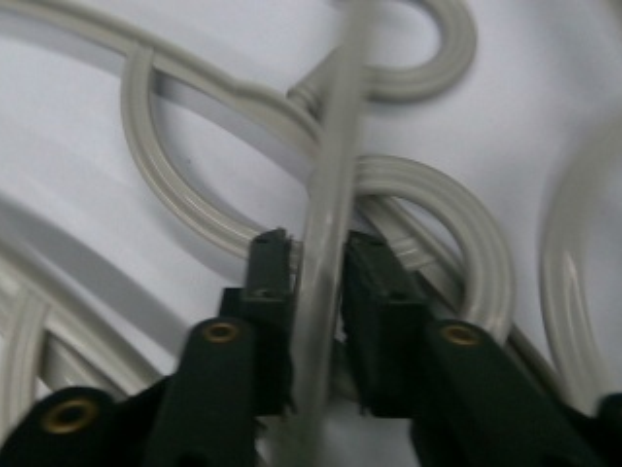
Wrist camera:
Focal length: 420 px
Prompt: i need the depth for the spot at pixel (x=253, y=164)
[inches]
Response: 5.6 in

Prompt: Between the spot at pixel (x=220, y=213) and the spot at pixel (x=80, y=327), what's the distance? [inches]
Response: 2.2 in

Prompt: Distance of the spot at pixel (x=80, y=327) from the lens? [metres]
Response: 0.085 m

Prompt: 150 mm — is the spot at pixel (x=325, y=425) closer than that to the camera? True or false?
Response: true

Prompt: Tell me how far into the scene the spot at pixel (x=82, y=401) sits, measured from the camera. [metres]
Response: 0.054 m

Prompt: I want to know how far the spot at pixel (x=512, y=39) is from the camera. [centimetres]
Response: 16.7 cm

